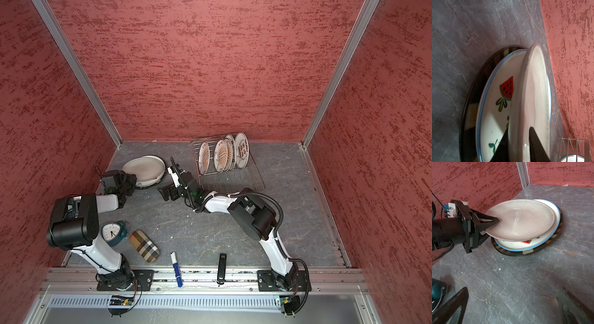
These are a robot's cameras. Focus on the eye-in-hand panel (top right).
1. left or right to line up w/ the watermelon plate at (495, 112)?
Left.
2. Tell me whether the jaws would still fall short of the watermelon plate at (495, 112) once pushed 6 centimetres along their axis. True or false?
False.
